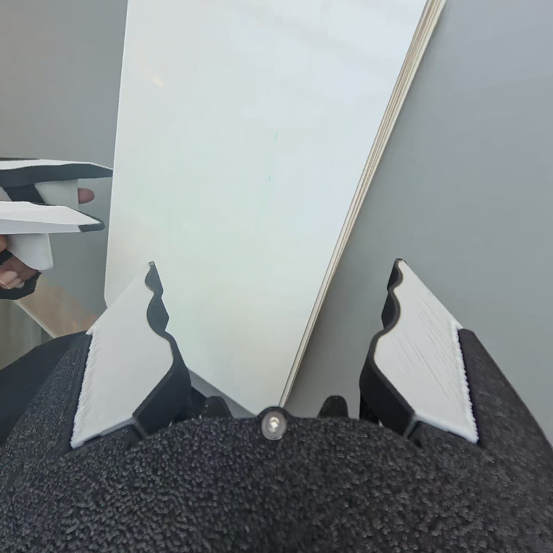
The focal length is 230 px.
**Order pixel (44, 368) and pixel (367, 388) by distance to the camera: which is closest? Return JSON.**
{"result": "pixel (367, 388)"}

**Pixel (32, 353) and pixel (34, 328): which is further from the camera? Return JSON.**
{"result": "pixel (34, 328)"}

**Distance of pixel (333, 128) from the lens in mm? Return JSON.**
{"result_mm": 137}

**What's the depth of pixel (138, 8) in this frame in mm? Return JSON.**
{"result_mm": 189}

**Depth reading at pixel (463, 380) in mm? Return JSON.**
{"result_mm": 65}

